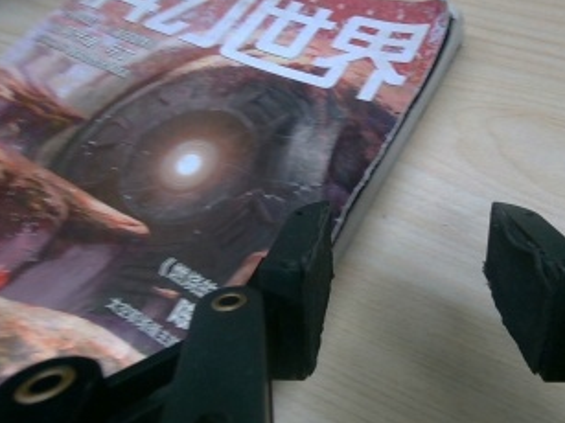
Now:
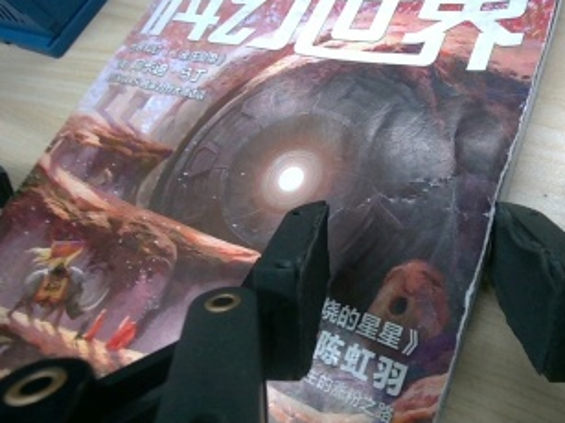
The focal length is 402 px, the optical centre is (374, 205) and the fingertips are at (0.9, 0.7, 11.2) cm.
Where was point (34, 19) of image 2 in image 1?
out of view
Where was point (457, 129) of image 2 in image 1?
[335, 146]
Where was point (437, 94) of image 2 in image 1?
[327, 114]
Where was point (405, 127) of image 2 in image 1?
[295, 137]
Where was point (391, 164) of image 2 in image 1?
[275, 166]
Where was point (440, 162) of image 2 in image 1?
[314, 171]
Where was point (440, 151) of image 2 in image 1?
[317, 162]
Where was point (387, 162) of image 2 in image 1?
[272, 164]
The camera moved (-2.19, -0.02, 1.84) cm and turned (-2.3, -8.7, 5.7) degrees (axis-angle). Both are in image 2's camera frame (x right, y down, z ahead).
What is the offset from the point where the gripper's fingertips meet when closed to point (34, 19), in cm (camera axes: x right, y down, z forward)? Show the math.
In image 1: out of view, so can't triangulate
Depth ≈ 19.7 cm
Right of the camera ≈ -16.9 cm
Down from the camera ≈ -9.2 cm
From the fingertips = (right, down, depth) - fingertips = (-16.9, -9.2, 19.7) - (0.9, 0.7, 11.2) = (-17.8, -9.9, 8.5) cm
Between the fingers? no
